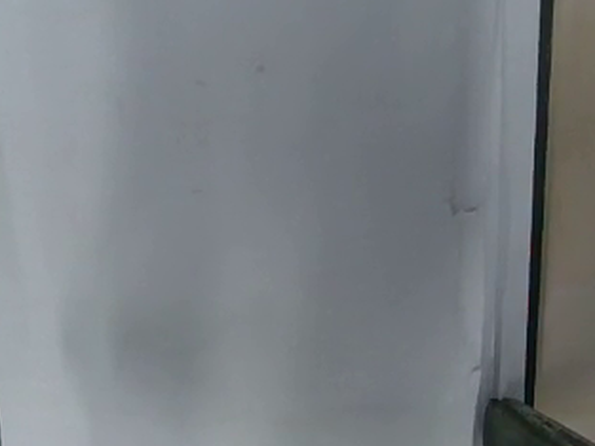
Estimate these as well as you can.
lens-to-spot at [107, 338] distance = 16.7 centimetres
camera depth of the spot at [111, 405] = 17.2 centimetres
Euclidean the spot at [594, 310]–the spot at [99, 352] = 9.7 centimetres
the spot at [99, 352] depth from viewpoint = 16.9 centimetres
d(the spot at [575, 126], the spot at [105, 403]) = 10.8 centimetres
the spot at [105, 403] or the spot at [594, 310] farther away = The spot at [105, 403]
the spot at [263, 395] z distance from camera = 16.2 centimetres
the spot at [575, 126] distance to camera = 13.4 centimetres
